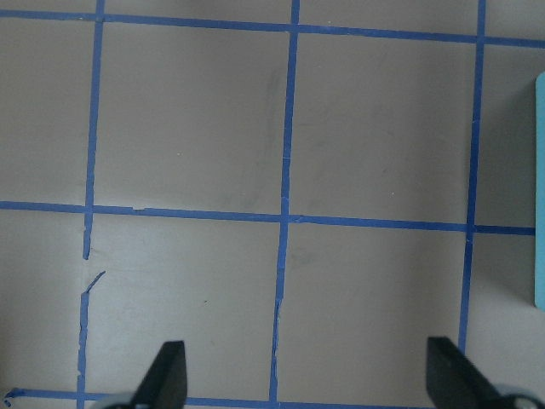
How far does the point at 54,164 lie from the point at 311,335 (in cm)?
39.1

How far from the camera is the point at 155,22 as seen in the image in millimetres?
493

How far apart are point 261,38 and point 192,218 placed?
0.243m

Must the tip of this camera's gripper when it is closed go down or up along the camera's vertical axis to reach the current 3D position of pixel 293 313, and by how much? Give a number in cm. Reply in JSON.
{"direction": "down", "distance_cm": 8.3}

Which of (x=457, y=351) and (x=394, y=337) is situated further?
(x=394, y=337)

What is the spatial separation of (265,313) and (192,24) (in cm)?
37.7

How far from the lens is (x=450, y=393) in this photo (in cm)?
12.5

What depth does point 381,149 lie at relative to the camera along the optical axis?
0.500 m

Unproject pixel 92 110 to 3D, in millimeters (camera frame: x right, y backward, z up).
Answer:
(-233, -494, 115)

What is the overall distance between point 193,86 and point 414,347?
436 millimetres

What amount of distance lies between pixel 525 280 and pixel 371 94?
0.312 metres

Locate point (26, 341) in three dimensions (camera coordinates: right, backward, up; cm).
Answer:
(-32.1, -50.0, -17.8)

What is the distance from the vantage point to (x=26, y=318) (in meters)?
0.499

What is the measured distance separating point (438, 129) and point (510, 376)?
333 mm

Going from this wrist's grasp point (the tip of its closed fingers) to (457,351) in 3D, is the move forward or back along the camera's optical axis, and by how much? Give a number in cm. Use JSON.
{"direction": "back", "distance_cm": 2.8}

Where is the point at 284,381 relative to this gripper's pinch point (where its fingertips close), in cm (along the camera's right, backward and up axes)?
(-0.2, -34.6, -17.1)

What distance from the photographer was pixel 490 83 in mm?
500

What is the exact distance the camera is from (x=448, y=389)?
0.126 meters

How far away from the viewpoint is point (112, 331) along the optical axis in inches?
19.75

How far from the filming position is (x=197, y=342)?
50.3cm

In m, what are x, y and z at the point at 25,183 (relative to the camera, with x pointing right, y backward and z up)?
(-0.318, -0.495, 0.023)

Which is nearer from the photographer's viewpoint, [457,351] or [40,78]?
[457,351]

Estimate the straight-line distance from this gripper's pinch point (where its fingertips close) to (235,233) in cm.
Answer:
34.8

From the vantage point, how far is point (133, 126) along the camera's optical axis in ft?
1.626
